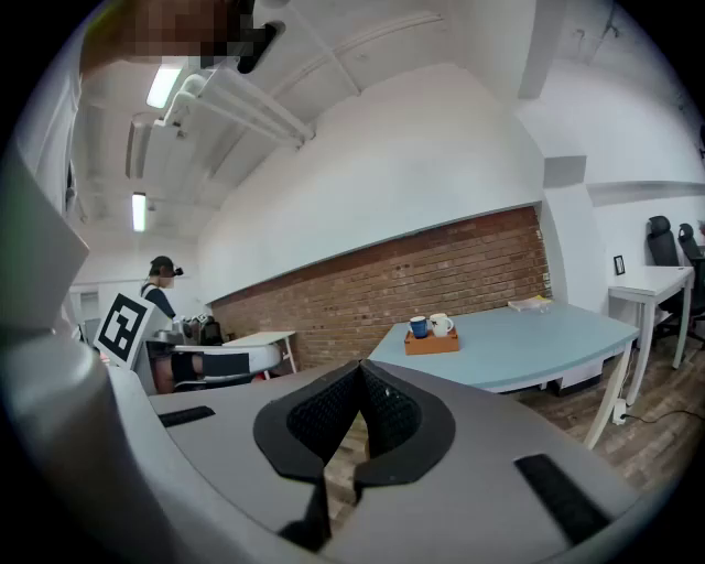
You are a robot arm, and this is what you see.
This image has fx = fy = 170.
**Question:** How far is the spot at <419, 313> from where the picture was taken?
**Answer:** 4.0 feet

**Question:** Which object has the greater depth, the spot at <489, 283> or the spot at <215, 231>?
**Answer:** the spot at <215, 231>

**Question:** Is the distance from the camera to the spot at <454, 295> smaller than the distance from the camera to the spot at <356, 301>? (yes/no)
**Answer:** yes

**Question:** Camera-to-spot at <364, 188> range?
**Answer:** 4.0 feet

